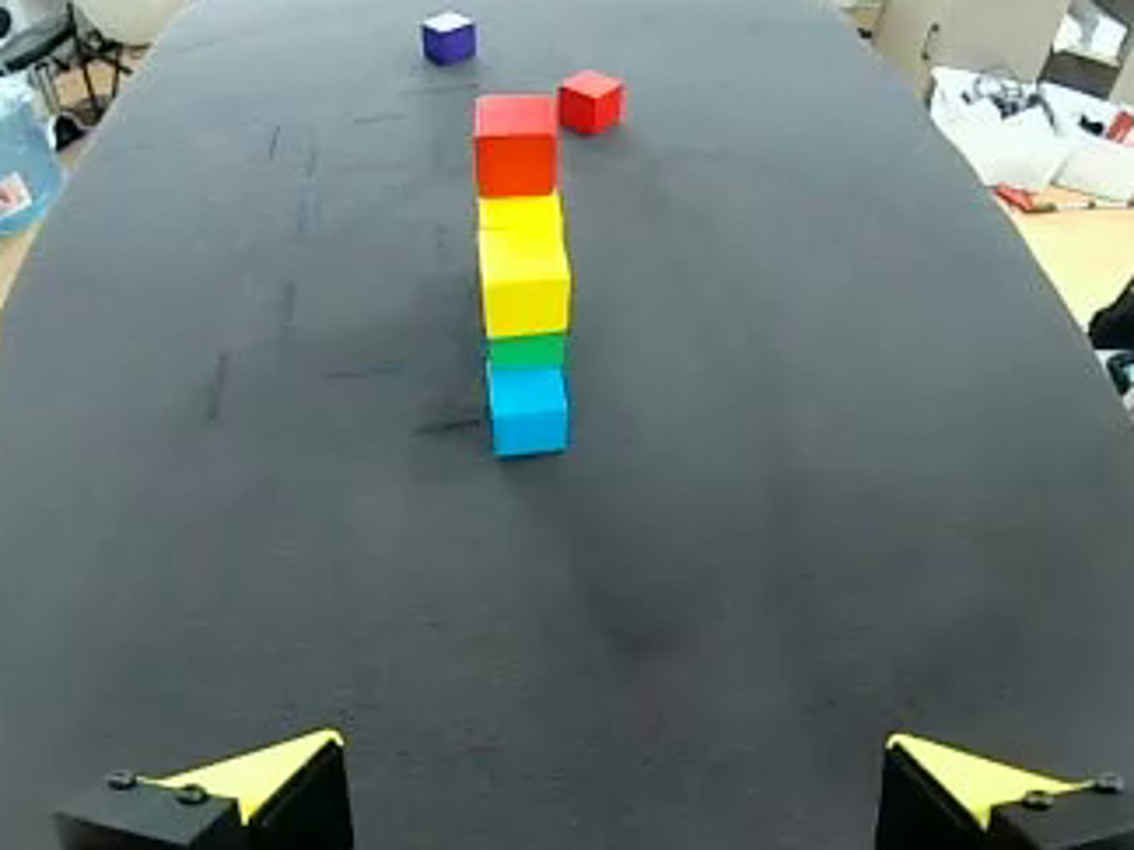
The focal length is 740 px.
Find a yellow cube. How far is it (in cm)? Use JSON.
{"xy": [526, 267], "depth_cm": 25.5}
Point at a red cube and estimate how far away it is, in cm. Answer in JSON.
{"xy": [519, 138], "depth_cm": 25.0}
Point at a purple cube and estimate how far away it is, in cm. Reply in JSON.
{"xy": [449, 40], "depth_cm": 47.9}
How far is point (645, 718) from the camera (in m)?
0.26
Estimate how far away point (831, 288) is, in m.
0.39
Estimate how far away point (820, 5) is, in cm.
61.6
